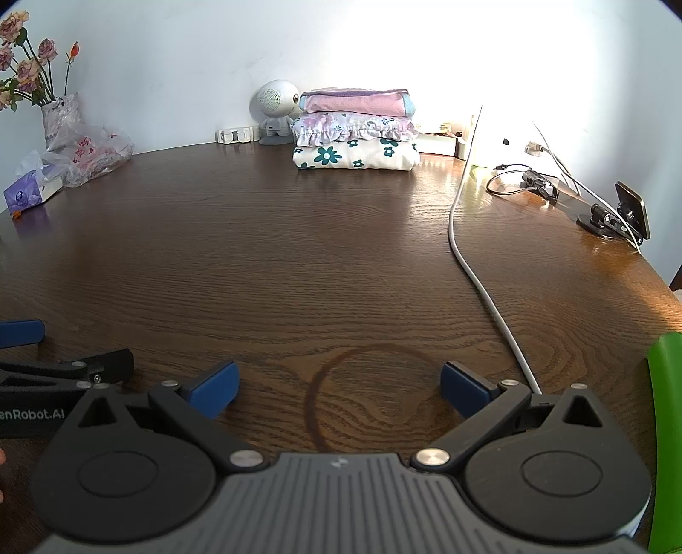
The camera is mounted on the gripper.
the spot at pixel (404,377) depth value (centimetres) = 16.0
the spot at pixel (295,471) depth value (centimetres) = 5.2
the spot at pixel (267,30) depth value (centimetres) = 48.6
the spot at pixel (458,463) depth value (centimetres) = 5.5
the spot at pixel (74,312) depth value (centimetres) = 19.2
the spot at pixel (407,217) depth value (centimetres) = 30.7
